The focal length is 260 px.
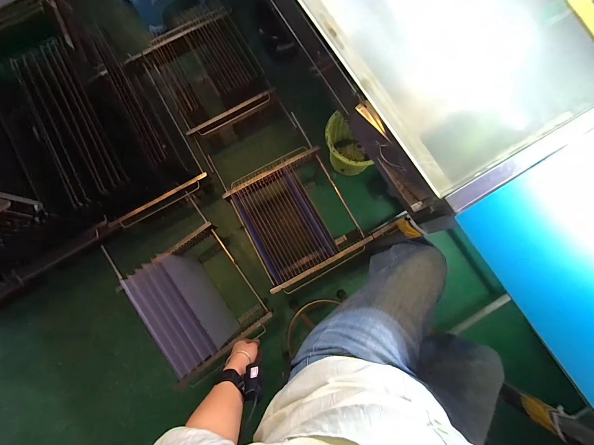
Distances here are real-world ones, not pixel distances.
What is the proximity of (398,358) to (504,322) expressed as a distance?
2.632ft

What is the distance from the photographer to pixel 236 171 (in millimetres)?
1356

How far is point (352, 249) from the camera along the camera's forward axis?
944mm

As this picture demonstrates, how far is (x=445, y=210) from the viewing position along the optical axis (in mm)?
464

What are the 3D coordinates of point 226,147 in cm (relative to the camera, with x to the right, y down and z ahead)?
(-34.9, -37.3, 128.4)

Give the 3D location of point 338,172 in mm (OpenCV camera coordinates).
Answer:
(196, -236, 1224)

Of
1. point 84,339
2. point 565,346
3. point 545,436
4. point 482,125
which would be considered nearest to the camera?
point 482,125

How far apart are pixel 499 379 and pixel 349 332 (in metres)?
0.445

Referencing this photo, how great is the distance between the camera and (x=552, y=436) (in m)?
0.550

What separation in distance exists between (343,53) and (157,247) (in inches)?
41.16

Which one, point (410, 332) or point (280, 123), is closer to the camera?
point (410, 332)

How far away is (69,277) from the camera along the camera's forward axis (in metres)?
1.190

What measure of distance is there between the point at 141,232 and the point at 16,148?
454 millimetres

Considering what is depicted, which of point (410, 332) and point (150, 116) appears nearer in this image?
point (410, 332)

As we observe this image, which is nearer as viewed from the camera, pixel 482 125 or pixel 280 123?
pixel 482 125

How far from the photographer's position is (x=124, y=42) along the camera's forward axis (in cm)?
148.6

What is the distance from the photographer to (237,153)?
1320 millimetres

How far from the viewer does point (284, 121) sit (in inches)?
50.73

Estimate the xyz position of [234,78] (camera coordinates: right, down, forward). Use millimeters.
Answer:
(-243, -557, 999)

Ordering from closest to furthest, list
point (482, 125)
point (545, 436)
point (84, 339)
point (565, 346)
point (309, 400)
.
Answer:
point (309, 400) < point (482, 125) < point (545, 436) < point (565, 346) < point (84, 339)

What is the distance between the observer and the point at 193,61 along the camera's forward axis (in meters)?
1.033

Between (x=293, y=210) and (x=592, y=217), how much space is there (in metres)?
0.875

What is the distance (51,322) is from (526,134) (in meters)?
1.808
